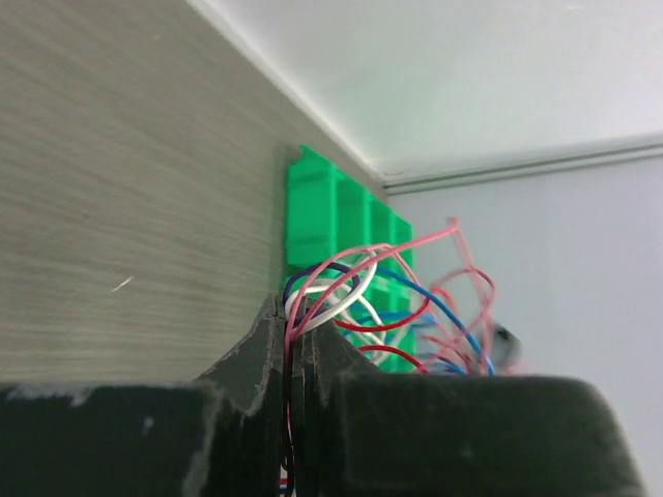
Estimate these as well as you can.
### How far does point (199,84) lie from the point of view of this shot, in centimeters? Round it. Don't use digits.
Fifty centimetres.

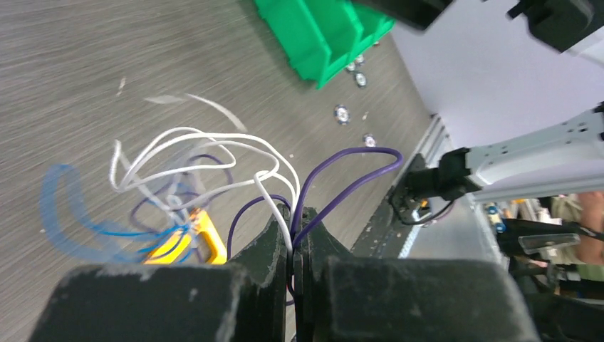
### How far does point (506,42) lie from the point of view of this shot, in centimeters? Round it. Don't use digits.
Seventy-one centimetres.

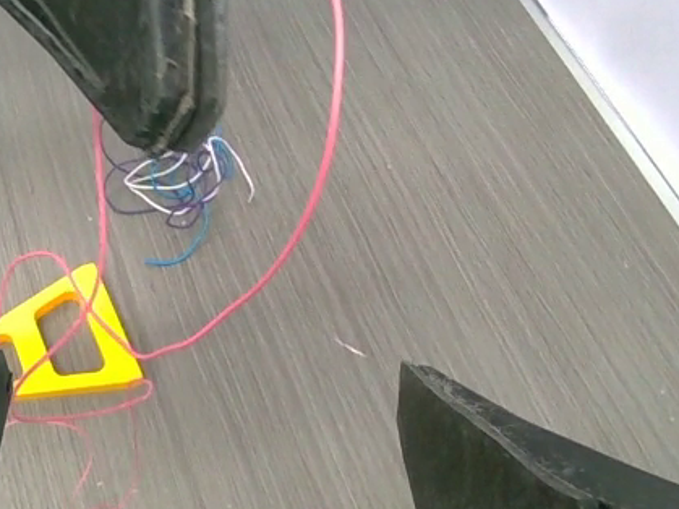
### How far does point (553,52) lie from the point of view of this shot, in centimeters? Round it. Don't use digits.
Seventy-five centimetres.

